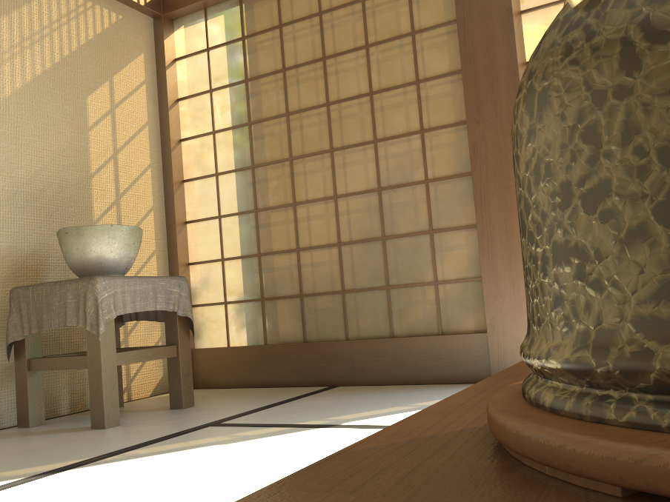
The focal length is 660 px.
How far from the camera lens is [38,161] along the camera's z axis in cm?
318

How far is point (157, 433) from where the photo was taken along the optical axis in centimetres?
233

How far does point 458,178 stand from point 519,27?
0.74m

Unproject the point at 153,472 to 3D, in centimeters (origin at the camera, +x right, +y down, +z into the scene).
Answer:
(-48, 58, 173)

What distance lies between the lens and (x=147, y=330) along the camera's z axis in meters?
3.66

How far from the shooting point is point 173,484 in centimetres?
158

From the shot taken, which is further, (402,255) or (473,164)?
(402,255)

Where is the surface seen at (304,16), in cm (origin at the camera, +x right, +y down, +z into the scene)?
(-17, -128, 360)

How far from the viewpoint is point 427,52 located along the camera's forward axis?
10.6ft

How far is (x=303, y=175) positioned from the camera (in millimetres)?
3560

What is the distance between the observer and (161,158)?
3.92 meters

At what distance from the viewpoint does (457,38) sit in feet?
10.4

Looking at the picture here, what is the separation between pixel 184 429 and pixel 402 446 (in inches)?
89.5

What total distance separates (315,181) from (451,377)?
1.25 m

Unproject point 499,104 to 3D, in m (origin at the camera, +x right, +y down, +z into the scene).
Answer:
(0.74, -0.66, 2.97)

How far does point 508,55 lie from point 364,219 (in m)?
1.04

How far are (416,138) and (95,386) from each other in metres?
1.85

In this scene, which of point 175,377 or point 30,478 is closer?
point 30,478

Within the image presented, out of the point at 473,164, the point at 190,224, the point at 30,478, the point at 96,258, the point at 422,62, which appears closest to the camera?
the point at 30,478

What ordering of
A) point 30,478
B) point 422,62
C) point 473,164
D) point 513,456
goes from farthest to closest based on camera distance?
point 422,62, point 473,164, point 30,478, point 513,456

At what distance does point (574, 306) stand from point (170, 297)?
2.84 m

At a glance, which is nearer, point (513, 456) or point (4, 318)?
point (513, 456)

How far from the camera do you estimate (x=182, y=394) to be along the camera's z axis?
9.56 ft
